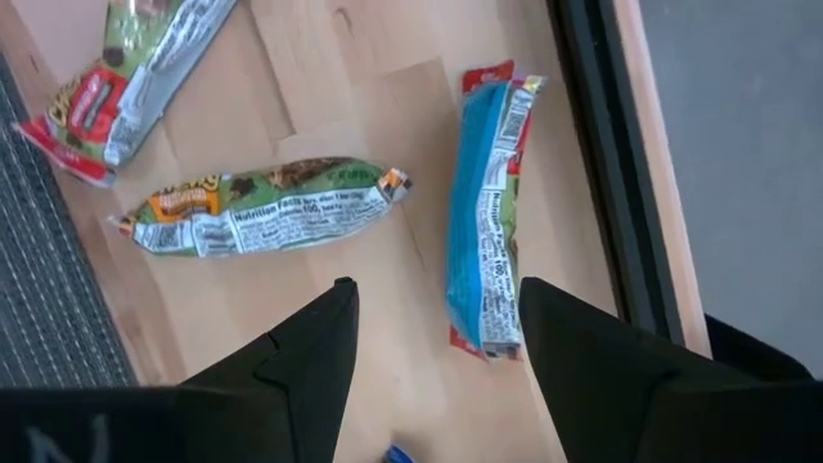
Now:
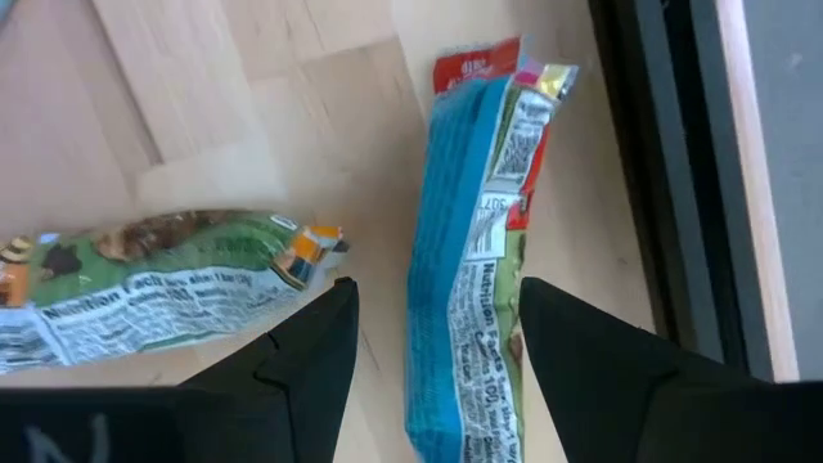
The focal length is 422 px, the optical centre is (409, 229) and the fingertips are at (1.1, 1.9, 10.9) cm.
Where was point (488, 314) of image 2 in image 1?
[496, 224]
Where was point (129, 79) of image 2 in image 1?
[278, 82]
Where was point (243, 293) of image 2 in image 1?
[354, 205]
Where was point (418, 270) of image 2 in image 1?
[456, 194]
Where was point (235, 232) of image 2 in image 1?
[353, 166]
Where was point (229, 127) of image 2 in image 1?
[336, 112]
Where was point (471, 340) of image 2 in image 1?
[487, 236]
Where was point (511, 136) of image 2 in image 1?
[510, 114]
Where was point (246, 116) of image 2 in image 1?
[347, 105]
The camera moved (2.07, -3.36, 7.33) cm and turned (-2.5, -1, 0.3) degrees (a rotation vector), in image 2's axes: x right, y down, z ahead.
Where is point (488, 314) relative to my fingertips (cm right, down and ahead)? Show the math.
In image 1: (496, 224)
Lens distortion: small
With the camera's turn undone = (496, 224) rotated by (2.5, 1, -0.3) degrees = (504, 205)
Shift in y = 205 - 314 = -109 px
Pixels from centre = 205 - 229 = -24 px
Depth = (focal length * move down - pixels from centre * move ahead) / shift = (422 * (-3.36) - (-24) * 7.33) / (-109) = (-1417.92 - (-175.92)) / (-109) = -1242 / (-109) = 11.4 cm
Right of the camera = (x - centre x) * depth / focal length = (488 - 409) * 11.4 / 422 = 2.1 cm
Down from the camera = (y - centre y) * depth / focal length = (314 - 229) * 11.4 / 422 = 2.3 cm
Offset = (right, down, depth) - fingertips = (2.1, 2.3, 11.4) - (1.1, 1.9, 10.9) = (1.0, 0.4, 0.5) cm
Between the fingers? yes
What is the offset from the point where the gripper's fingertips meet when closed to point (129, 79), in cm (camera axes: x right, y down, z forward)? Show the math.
In image 1: (278, 82)
Lens distortion: small
With the camera's turn undone = (278, 82) rotated by (2.5, 1, -0.3) degrees = (283, 63)
Shift in x = 283 - 129 = 154 px
Pixels from centre = 283 - 409 = -126 px
Depth = (focal length * move right - pixels from centre * move ahead) / shift = (422 * 2.07 - (-126) * 7.33) / 154 = (873.54 - (-923.58)) / 154 = 1797.12 / 154 = 11.7 cm
Right of the camera = (x - centre x) * depth / focal length = (129 - 409) * 11.7 / 422 = -7.8 cm
Down from the camera = (y - centre y) * depth / focal length = (79 - 229) * 11.7 / 422 = -4.2 cm
Offset = (right, down, depth) - fingertips = (-7.8, -4.2, 11.7) - (1.1, 1.9, 10.9) = (-8.9, -6.1, 0.8) cm
Between the fingers? no
